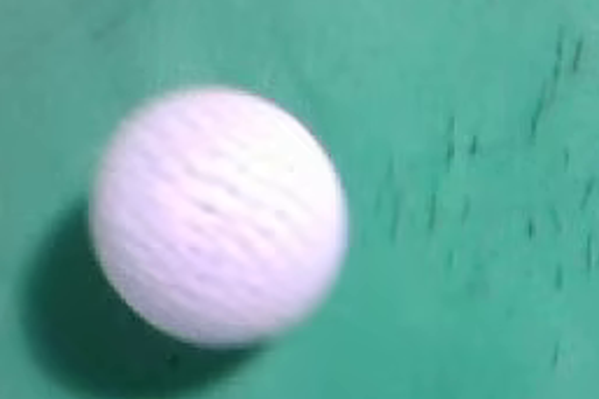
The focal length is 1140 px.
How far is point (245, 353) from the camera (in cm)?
21.5
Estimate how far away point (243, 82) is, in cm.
21.7
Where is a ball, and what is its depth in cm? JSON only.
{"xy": [220, 201], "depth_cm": 17.0}
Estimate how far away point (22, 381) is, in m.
0.22
